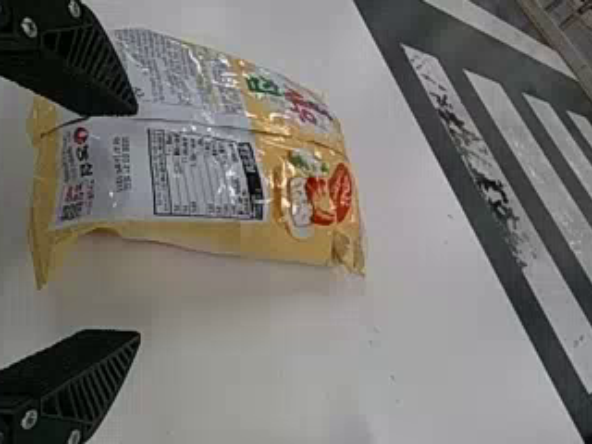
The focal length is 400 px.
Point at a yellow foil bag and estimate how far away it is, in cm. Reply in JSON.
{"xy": [215, 174], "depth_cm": 23.0}
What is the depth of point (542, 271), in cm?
214.7
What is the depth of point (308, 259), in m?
0.28
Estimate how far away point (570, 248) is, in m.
2.48
